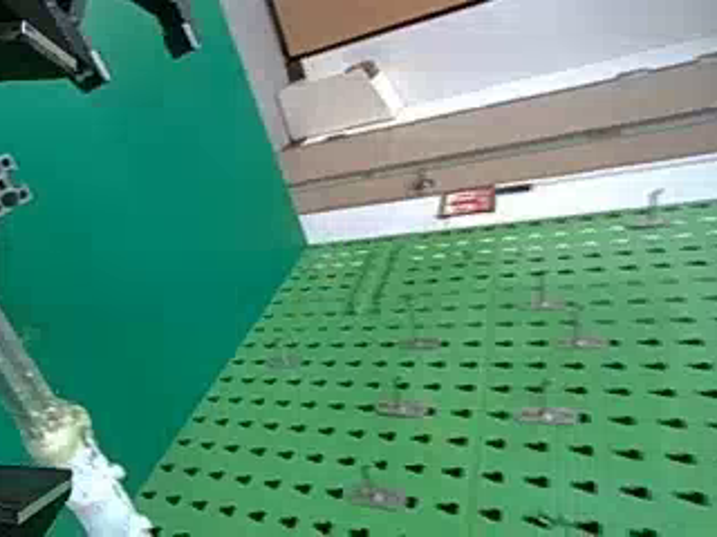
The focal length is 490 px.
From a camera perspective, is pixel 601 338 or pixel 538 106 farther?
pixel 538 106

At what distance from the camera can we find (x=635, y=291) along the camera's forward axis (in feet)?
2.74

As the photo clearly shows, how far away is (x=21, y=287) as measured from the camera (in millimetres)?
600

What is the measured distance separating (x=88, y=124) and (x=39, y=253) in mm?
227

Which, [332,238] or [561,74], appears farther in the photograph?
[561,74]

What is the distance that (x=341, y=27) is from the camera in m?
2.77

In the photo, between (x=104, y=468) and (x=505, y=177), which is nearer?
(x=104, y=468)

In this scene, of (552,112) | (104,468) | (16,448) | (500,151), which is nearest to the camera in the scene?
(104,468)

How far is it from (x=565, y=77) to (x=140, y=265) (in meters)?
2.30

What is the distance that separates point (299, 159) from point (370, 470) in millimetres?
2017

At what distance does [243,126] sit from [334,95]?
1.75 meters

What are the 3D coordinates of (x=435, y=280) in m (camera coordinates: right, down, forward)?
(0.157, 0.026, 1.018)

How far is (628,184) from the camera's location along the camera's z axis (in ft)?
4.52

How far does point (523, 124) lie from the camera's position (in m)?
1.99

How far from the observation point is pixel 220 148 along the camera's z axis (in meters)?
1.02

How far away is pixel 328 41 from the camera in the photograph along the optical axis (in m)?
2.83

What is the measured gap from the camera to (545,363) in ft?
2.46

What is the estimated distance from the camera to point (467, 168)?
5.862 ft

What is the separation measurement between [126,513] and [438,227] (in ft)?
4.05

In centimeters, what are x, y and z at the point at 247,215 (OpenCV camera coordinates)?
(-25.1, -11.9, 107.7)

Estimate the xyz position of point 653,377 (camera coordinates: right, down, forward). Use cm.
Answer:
(39.4, 14.7, 67.9)

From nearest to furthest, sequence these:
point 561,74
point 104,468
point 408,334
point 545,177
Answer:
point 104,468
point 408,334
point 545,177
point 561,74

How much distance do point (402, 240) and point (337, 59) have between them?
204.1 centimetres
